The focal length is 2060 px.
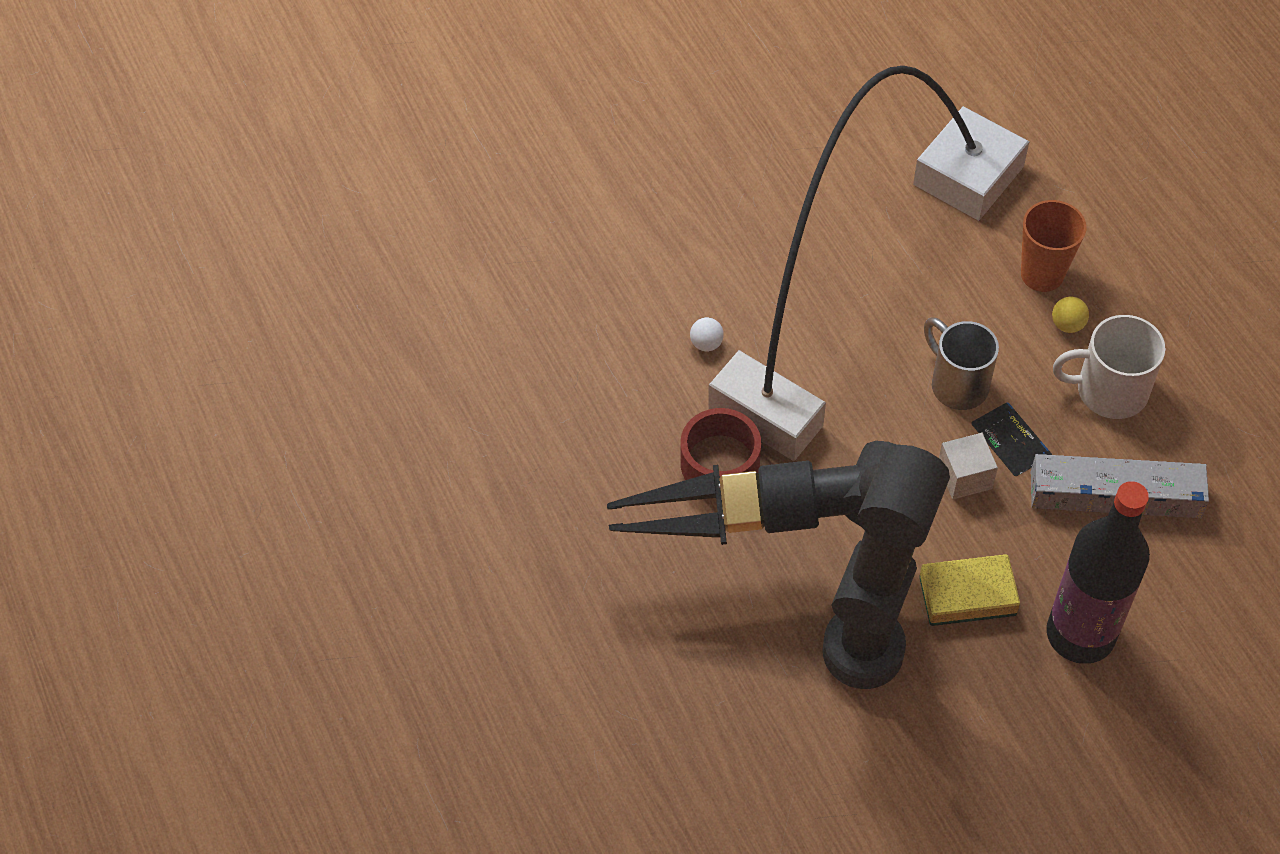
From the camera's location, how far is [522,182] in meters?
2.586

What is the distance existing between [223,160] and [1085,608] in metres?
1.219

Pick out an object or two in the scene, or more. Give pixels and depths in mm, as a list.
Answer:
- box [1104, 478]: 2301 mm
- card [1010, 438]: 2376 mm

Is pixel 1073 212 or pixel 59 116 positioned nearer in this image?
pixel 1073 212

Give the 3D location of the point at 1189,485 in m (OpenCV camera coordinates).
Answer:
(0.611, 0.065, 2.295)

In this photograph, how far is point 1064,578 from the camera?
214.2 cm

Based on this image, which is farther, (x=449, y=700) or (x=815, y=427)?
(x=815, y=427)

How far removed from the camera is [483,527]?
2.328 m

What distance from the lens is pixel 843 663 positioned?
7.197ft

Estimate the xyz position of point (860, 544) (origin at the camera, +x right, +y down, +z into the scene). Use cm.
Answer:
(22.5, 12.0, 210.8)

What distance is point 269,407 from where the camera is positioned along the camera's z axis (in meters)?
2.417

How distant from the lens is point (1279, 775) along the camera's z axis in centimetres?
215.6

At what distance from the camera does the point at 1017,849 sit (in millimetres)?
2119

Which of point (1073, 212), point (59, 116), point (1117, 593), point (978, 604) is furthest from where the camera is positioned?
point (59, 116)

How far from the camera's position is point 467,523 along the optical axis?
7.647 feet

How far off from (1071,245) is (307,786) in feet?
3.478

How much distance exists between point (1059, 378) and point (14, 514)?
120.6 cm

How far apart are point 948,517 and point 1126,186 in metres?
0.535
